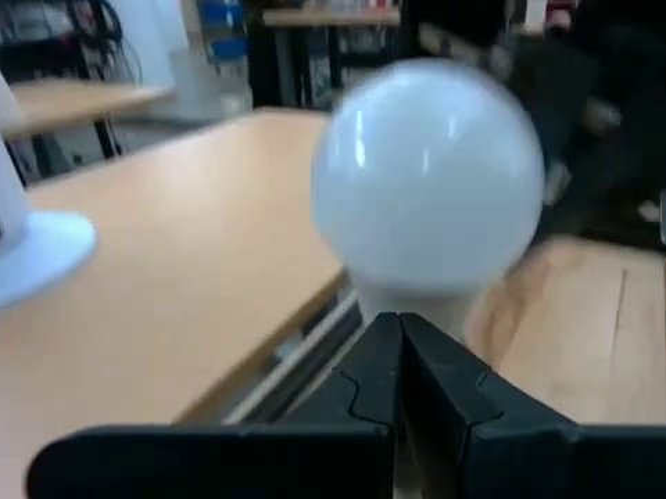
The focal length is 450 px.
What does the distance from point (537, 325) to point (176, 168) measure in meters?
0.784

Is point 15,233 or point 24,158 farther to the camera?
point 24,158

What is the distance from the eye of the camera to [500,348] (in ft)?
1.427

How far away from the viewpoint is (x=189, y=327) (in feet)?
1.619

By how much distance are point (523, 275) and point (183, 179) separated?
663 mm

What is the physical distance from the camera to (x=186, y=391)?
41.2cm

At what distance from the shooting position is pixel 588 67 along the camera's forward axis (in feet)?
0.506

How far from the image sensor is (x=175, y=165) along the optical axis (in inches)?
38.42

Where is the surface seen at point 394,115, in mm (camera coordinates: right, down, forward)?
(14, -31, 104)

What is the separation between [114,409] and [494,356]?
350 mm

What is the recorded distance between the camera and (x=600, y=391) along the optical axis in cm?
37.9

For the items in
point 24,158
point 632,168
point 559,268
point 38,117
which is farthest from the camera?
point 24,158

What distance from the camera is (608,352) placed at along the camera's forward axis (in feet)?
1.368

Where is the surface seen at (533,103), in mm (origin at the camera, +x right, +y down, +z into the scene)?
(75, -54, 163)

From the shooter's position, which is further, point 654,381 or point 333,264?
point 333,264

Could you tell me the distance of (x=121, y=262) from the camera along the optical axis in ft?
2.068

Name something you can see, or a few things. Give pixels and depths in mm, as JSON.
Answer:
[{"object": "bulb", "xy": [426, 173], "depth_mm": 100}]

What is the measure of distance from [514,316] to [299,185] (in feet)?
1.584
